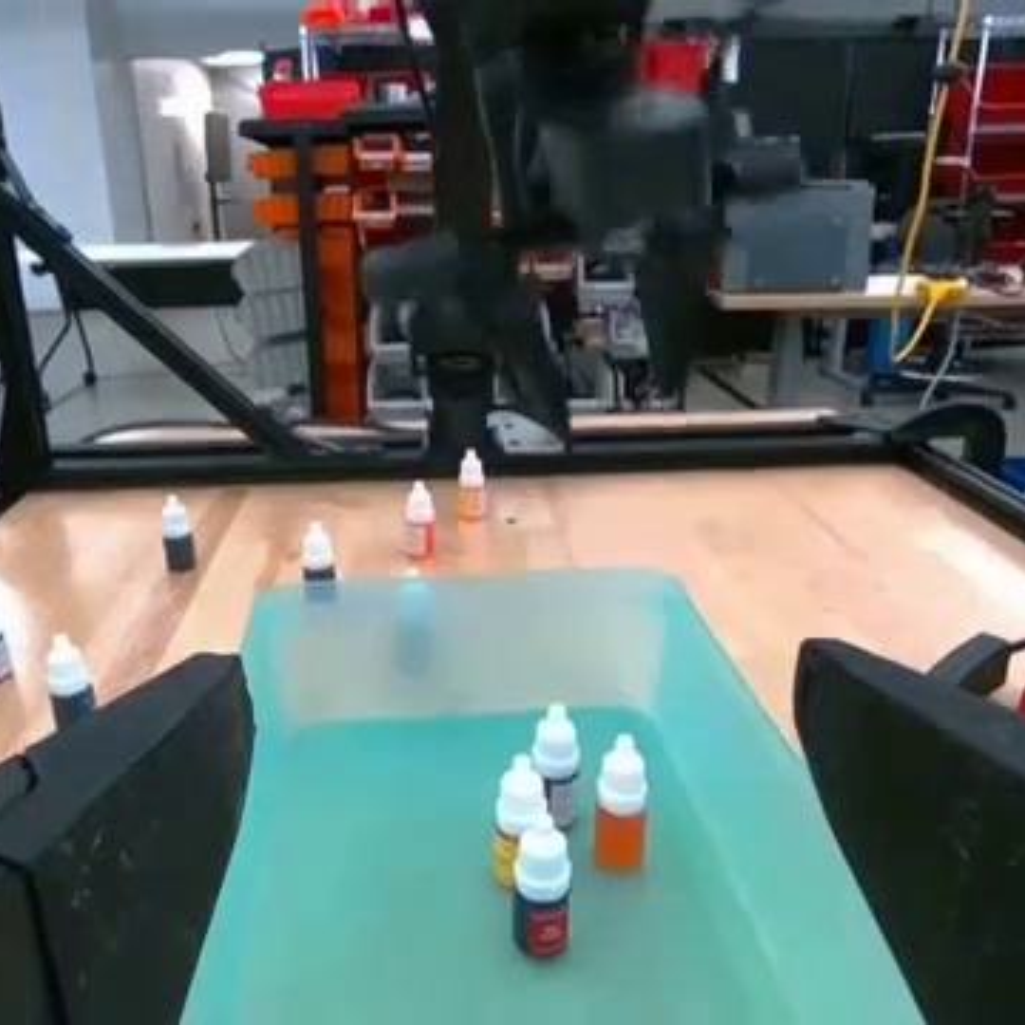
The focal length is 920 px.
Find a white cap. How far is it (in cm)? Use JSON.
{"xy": [622, 764], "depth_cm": 32.1}
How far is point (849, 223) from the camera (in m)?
2.061
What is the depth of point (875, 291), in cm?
212.1
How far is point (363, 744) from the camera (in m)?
0.409
